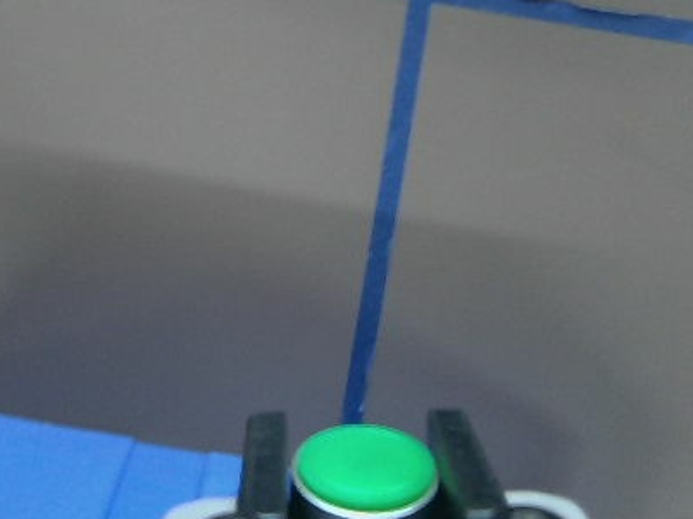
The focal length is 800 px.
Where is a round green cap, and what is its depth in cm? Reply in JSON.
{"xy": [371, 468], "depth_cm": 14.4}
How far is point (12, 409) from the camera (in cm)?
34.8
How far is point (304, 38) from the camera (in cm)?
33.8
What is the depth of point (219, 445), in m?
0.352
